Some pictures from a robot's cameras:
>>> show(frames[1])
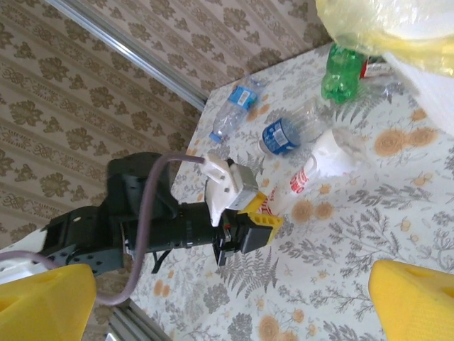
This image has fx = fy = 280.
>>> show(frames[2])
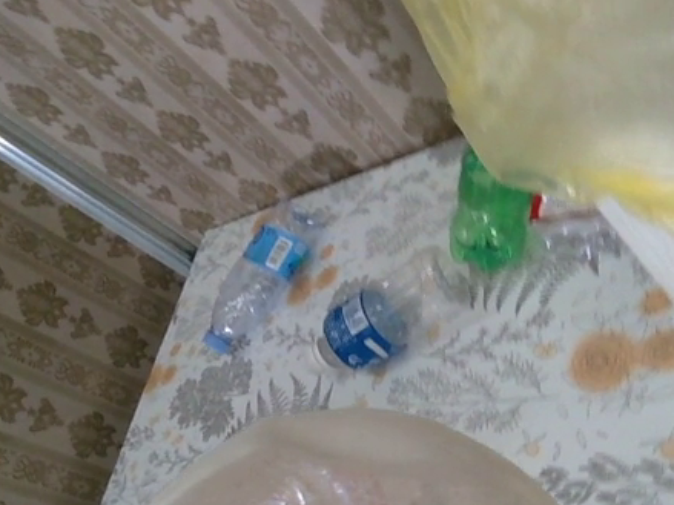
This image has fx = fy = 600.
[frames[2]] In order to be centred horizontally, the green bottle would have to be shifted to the left.
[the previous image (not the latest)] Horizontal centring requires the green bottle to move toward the left.
